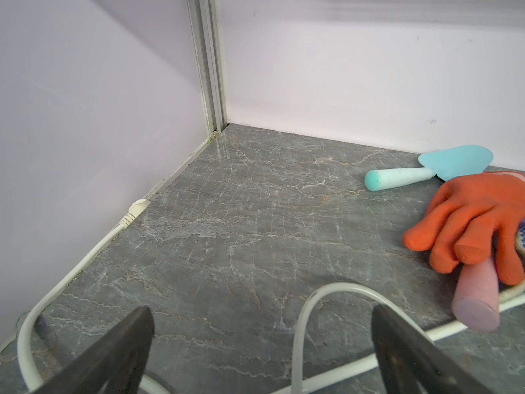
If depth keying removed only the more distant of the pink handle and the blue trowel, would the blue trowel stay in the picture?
no

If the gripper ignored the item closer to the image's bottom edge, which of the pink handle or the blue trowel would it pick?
the blue trowel

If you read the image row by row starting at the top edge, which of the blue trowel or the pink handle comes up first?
the blue trowel

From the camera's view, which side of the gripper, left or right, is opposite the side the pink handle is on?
left

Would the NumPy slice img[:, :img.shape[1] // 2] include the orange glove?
no

